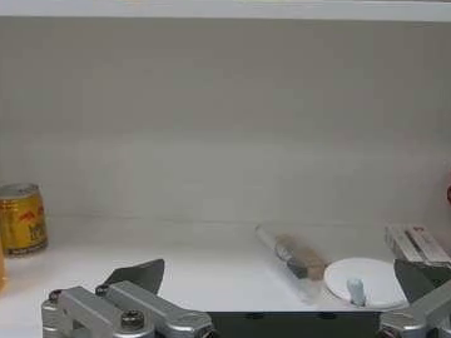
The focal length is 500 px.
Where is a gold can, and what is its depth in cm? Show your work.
Position in the image: (20, 205)
Edge pixels: (17, 185), (26, 254)
Apparent size = sqrt((26 - 17)^2 + (254 - 185)^2) = 70 px
Physical size: about 9.8 cm
Depth = focal length * physical size / apparent size = 500 * 9.8 / 70 = 70.0 cm
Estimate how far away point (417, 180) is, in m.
0.773
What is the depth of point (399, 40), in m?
0.713
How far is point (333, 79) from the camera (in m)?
0.735
